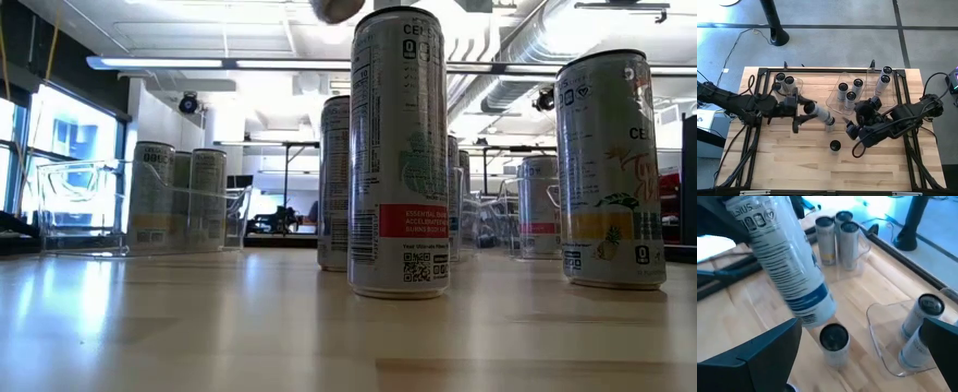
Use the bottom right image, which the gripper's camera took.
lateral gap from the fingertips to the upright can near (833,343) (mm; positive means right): -36
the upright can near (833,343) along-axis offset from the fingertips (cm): 16.9
